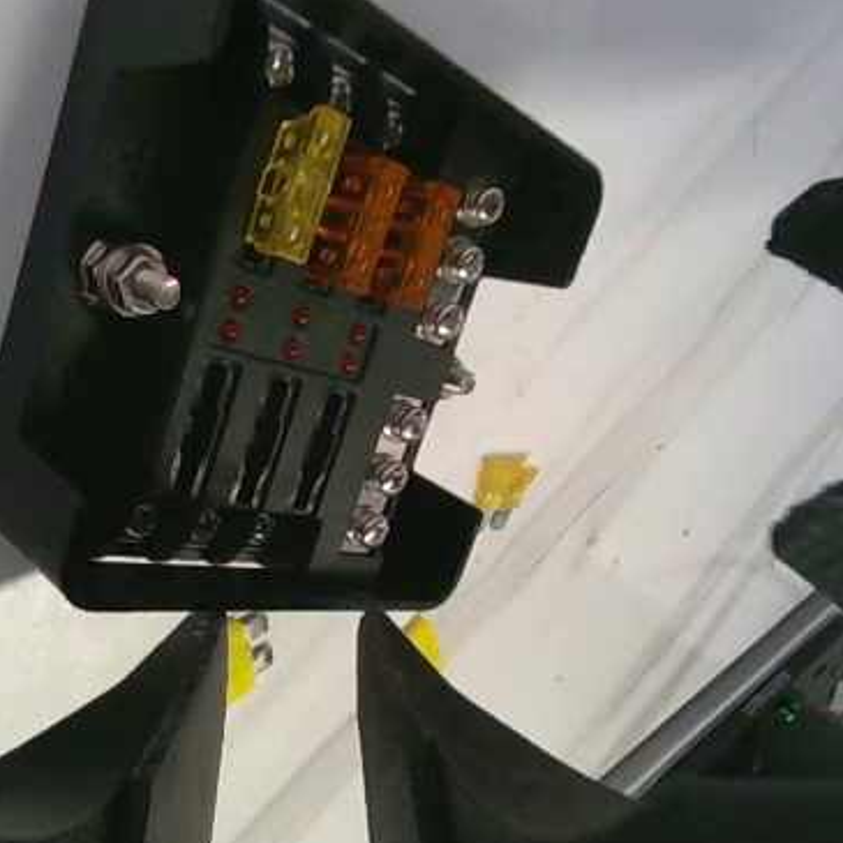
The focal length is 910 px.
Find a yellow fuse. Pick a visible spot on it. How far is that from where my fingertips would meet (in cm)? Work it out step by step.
Where the fingertips would meet: at (253, 620), depth: about 15.0 cm
Yellow fuse: at (294, 190), depth: about 12.0 cm
Ahead = object depth - fingertip depth = 12.0 - 15.0 = -3.0 cm
Right of the fingertips: about 0.7 cm
Down from the fingertips: about -6.1 cm
Distance = sqrt(ahead^2 + right^2 + down^2) = sqrt((-3.0)^2 + 0.7^2 + (-6.1)^2) = 6.8 cm
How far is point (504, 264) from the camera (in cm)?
16.1
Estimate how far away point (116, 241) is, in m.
0.13
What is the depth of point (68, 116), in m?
0.12
